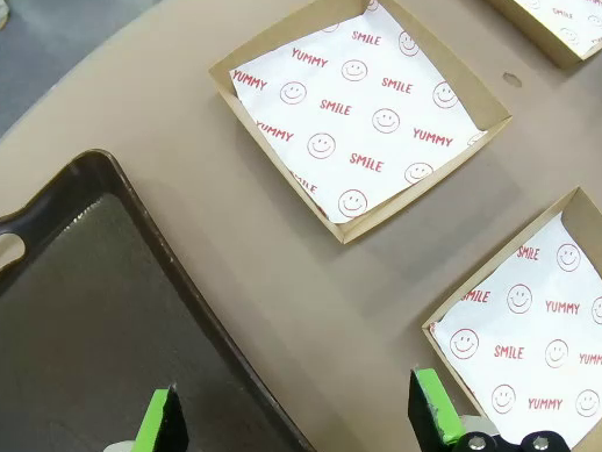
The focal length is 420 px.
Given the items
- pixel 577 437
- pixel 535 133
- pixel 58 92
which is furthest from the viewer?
pixel 58 92

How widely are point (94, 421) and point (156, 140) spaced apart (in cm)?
19.8

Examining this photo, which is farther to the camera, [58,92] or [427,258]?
[58,92]

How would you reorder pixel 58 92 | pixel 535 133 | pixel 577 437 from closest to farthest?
pixel 577 437 < pixel 535 133 < pixel 58 92

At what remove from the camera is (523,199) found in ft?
0.818

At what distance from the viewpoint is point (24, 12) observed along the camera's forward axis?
1.147 m

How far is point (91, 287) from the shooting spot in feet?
0.842

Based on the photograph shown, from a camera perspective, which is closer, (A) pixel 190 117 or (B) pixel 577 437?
(B) pixel 577 437

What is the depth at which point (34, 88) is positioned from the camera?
3.420 ft

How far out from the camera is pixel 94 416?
0.776ft

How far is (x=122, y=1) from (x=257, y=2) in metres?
1.045

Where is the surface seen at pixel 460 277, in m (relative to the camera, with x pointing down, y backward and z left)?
(0.030, -0.242, -0.097)

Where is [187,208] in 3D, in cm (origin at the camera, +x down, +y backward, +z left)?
(-1.2, -26.8, 7.4)

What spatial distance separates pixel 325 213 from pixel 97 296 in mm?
160

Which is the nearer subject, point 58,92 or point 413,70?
point 413,70

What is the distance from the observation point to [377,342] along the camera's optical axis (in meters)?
0.238

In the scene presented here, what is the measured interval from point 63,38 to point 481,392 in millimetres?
1380

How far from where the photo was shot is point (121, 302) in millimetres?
251

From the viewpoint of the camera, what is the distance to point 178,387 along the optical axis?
23.5cm

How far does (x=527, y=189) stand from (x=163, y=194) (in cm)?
24.2

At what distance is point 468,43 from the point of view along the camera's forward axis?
11.02 inches

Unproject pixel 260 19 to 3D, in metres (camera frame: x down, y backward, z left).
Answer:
(-0.161, -0.300, 0.031)

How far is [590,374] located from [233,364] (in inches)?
8.92
